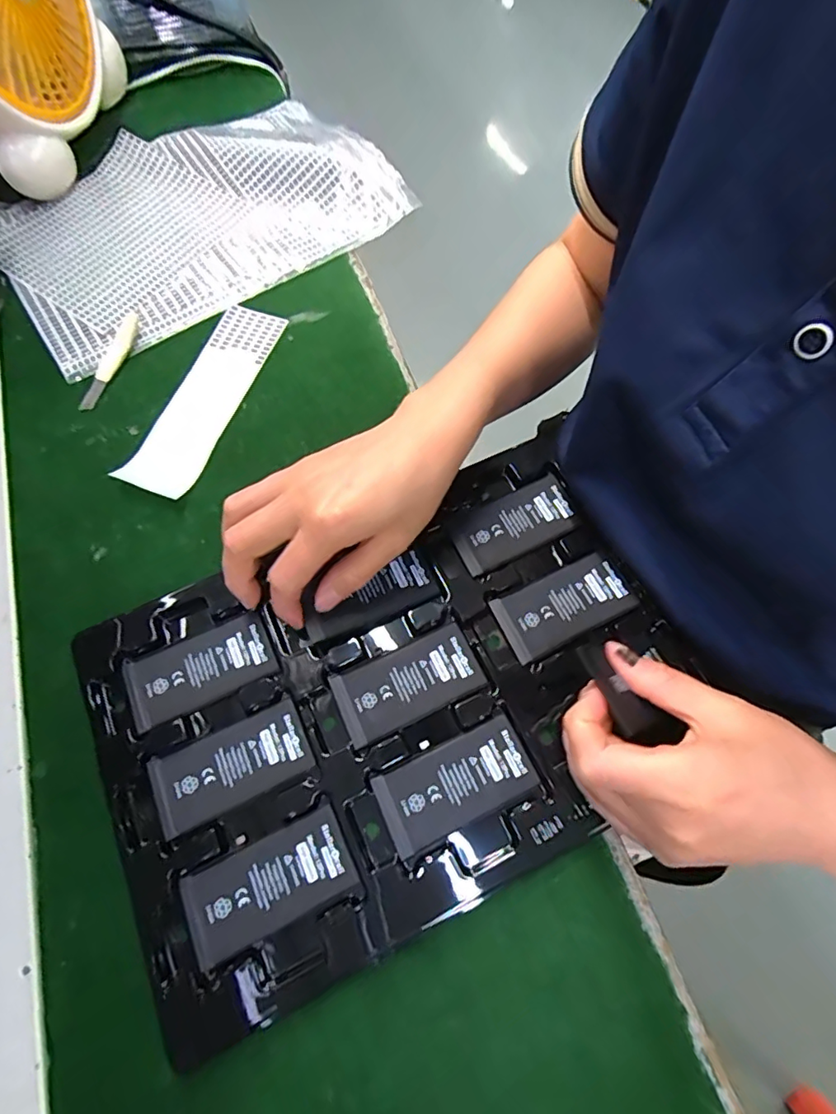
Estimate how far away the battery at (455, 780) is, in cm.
29.4
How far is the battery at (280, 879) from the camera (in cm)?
27.5
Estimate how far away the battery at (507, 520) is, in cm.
35.3
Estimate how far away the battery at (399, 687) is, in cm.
31.5
